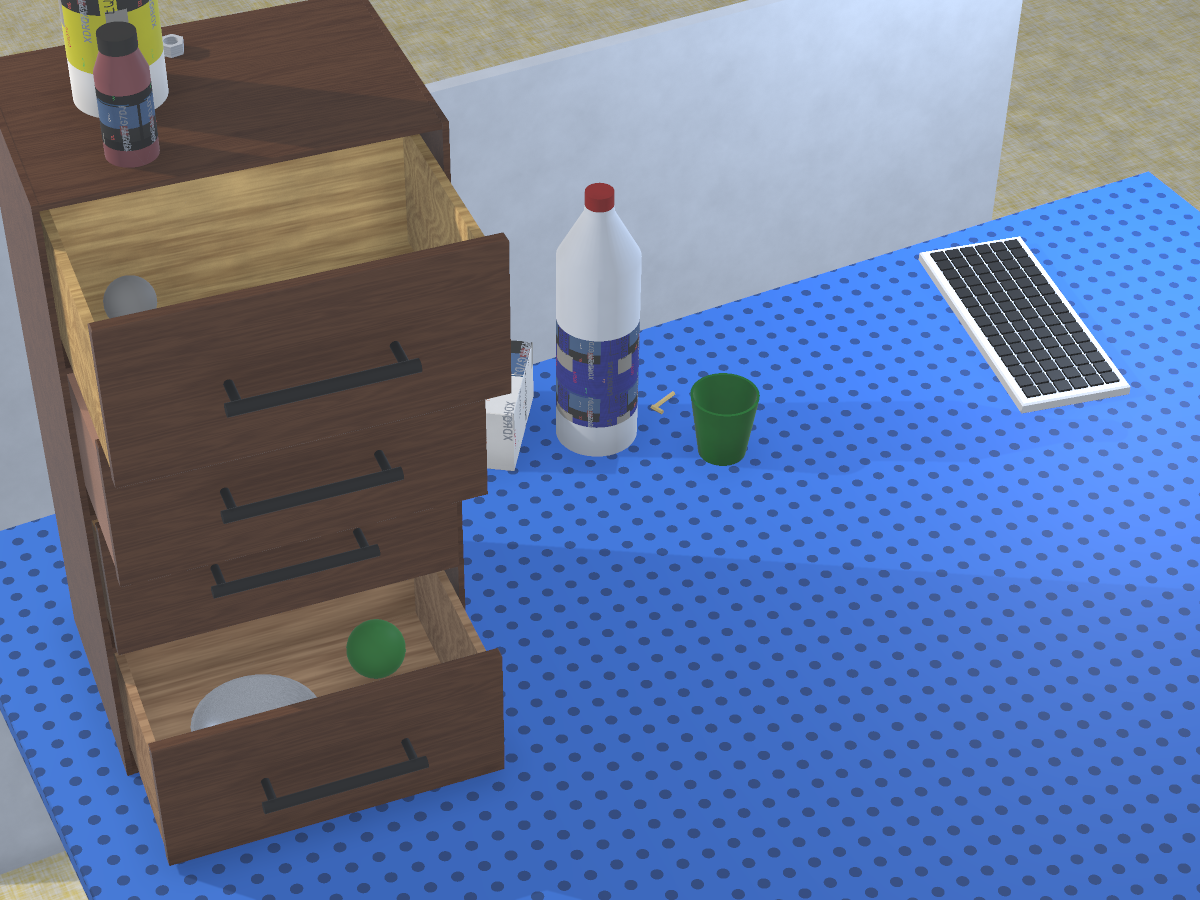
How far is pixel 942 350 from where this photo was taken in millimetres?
2710

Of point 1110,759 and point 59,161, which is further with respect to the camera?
point 1110,759

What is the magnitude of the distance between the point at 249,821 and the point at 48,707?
275 mm

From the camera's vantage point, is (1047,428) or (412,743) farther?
(1047,428)

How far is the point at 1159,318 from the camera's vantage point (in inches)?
108.74

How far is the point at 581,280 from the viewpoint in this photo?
241.5cm

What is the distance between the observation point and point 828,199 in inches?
125.85

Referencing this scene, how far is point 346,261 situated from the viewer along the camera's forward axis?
79.14 inches

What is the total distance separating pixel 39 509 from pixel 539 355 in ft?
2.203

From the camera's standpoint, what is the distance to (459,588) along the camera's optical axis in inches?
87.29

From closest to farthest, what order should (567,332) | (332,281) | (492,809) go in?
1. (332,281)
2. (492,809)
3. (567,332)

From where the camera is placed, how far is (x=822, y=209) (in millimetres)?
3202

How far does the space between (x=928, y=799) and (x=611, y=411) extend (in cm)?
57.0

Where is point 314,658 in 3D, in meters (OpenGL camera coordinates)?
(-0.276, -0.202, -2.308)

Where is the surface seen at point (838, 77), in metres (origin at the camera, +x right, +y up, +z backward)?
(0.307, 0.480, -3.075)

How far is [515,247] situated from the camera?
2980mm

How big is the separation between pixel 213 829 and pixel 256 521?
32.5 cm

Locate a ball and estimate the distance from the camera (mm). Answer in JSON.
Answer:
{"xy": [128, 296], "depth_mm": 1906}
